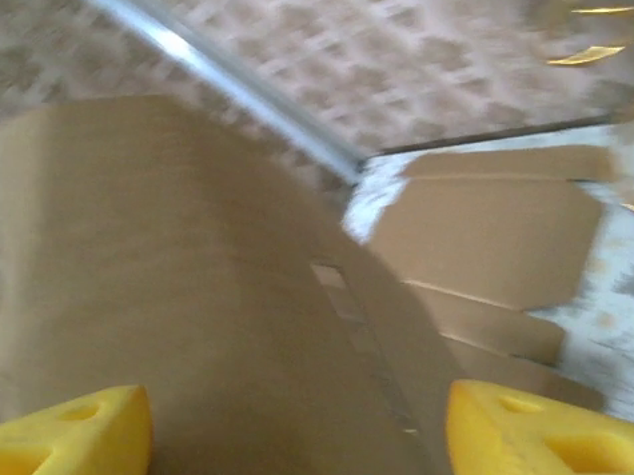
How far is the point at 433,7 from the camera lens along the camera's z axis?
562 mm

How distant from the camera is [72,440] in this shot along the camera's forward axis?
0.07 m

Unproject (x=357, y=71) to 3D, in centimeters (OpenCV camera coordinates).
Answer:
(5.7, -23.9, 74.0)

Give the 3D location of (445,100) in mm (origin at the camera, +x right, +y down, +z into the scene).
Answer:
(177, -190, 722)

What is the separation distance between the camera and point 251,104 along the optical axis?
0.89 meters

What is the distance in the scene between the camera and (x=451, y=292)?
2.174ft

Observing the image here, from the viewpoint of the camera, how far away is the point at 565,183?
0.61 meters

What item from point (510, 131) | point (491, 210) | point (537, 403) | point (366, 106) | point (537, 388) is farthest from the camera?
point (366, 106)

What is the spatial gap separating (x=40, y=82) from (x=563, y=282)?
72.7cm

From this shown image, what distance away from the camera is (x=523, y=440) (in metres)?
0.07

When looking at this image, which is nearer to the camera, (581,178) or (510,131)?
(581,178)

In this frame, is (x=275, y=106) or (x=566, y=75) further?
(x=275, y=106)

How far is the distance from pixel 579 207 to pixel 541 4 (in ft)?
0.72

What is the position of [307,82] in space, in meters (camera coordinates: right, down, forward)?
(-0.015, -0.249, 0.824)

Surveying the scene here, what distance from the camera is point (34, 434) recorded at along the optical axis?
7.2cm

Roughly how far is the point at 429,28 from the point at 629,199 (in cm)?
28.3

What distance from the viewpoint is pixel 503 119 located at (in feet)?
2.32

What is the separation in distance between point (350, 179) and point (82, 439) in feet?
3.16

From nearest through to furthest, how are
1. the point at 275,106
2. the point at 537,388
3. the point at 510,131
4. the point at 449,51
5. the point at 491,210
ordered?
1. the point at 537,388
2. the point at 449,51
3. the point at 491,210
4. the point at 510,131
5. the point at 275,106

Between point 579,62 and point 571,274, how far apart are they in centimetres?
22.4

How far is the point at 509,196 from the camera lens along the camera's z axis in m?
0.66

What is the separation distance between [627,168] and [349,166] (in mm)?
521

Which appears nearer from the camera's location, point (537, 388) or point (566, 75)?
point (537, 388)
